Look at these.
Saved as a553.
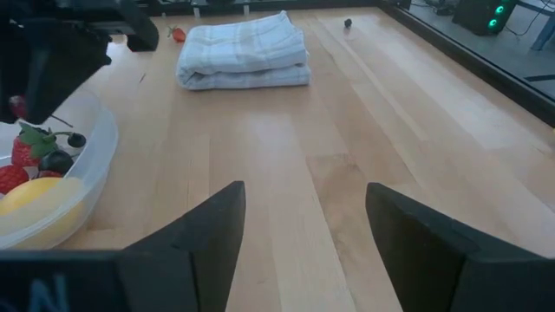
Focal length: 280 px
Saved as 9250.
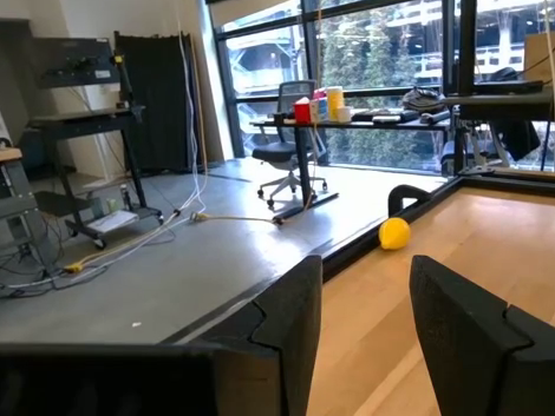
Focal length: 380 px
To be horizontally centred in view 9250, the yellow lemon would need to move left.
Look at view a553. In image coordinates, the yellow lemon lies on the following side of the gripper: left.
